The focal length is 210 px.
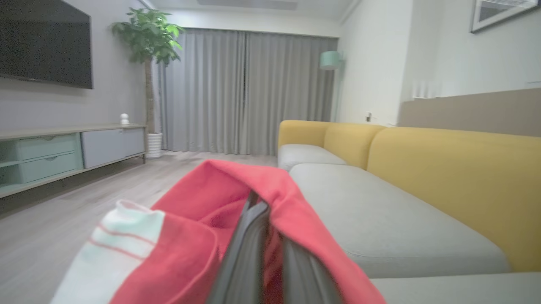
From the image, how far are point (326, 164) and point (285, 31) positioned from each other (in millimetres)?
2674

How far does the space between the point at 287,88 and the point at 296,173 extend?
2511 millimetres

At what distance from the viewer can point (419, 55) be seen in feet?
5.44

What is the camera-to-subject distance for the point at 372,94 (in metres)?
2.18

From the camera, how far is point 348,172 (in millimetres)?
1325

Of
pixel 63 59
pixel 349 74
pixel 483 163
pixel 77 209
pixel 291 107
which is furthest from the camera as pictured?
pixel 291 107

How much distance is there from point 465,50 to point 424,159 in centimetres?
108.4

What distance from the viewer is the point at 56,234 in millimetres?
1067

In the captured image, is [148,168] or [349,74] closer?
[148,168]

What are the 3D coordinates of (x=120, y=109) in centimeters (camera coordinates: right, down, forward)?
(-192.0, -66.8, 259.1)

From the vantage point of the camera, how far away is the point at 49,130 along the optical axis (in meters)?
1.47

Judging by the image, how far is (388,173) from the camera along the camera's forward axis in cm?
132.0

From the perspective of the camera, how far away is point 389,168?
131.6cm

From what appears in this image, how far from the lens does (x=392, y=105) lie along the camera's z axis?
182.2 cm

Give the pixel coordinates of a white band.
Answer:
(120,236)

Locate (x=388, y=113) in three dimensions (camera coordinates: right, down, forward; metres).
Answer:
(1.083, -0.441, 1.882)

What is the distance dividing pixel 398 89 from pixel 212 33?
9.772 feet
